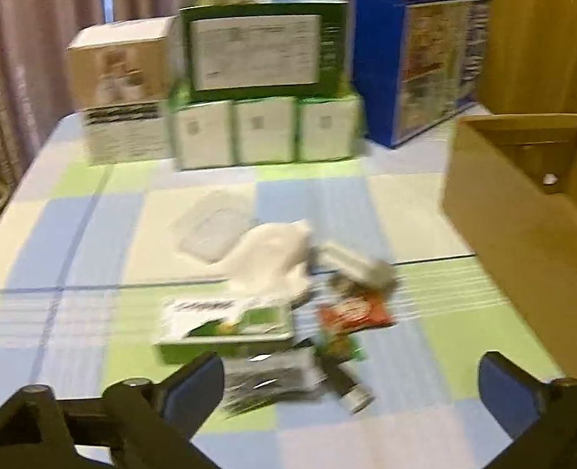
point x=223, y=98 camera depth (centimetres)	58.3
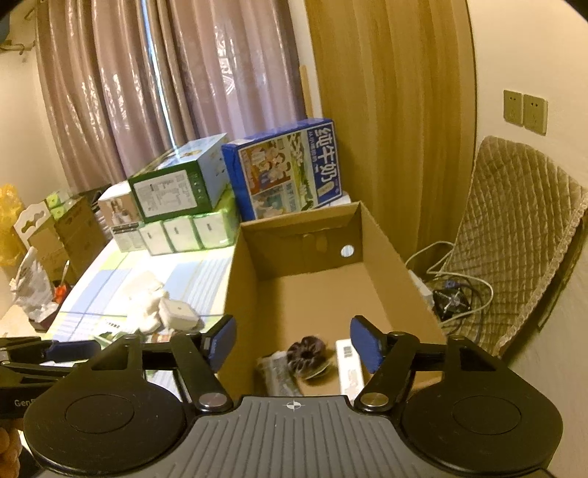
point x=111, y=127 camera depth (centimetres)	135.7
